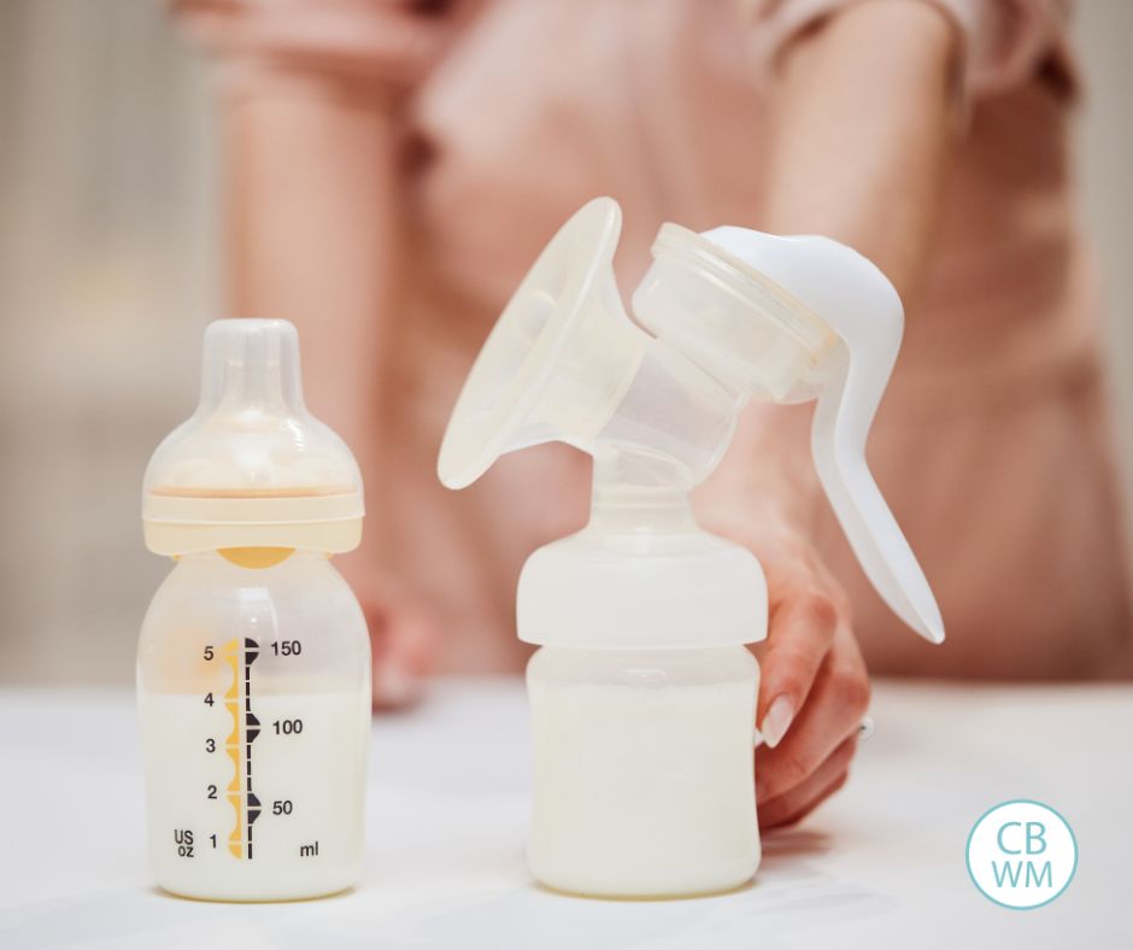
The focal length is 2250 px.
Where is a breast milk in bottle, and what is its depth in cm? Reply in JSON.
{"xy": [253, 638], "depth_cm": 59.7}
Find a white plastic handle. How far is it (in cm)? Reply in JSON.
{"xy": [849, 400], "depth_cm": 61.7}
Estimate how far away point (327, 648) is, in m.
0.604
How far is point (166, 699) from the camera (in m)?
0.600
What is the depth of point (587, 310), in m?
0.585
